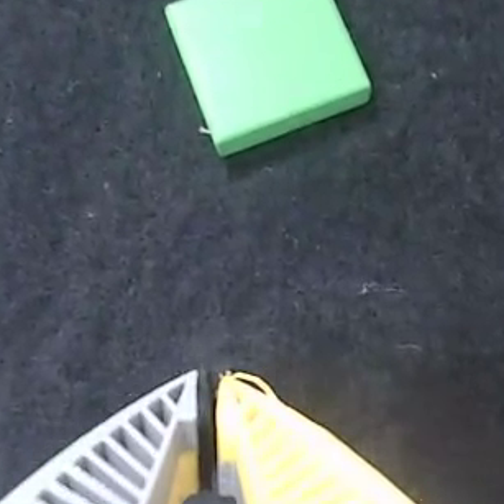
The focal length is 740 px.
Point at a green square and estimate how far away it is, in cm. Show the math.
Location: (266, 53)
Opposite edges: (190, 83), (345, 24)
Size in pixels = sqrt((345 - 190)^2 + (83 - 24)^2) = 166 px
Real size: about 3.5 cm
Distance from the camera = focal length * real size / size in pixels = 740 * 3.5 / 166 = 15.6 cm
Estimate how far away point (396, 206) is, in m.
0.155
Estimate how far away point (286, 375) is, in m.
0.151
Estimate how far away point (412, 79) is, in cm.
16.1
